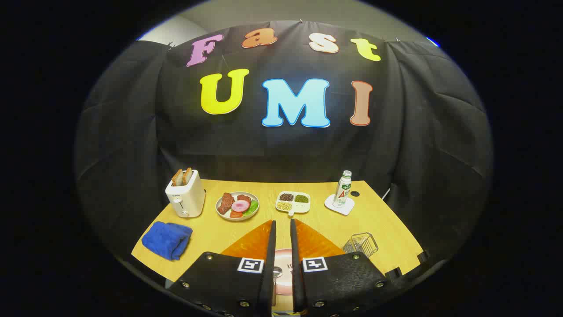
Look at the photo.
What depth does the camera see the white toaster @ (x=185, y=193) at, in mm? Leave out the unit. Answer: 411
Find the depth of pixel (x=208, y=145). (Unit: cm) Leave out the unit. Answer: 73.5
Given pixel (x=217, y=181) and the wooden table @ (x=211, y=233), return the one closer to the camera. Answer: wooden table @ (x=211, y=233)
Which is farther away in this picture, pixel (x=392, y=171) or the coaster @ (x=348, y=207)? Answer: pixel (x=392, y=171)
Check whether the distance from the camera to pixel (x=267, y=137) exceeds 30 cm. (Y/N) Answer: Y
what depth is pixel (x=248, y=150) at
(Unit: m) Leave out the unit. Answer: 0.770
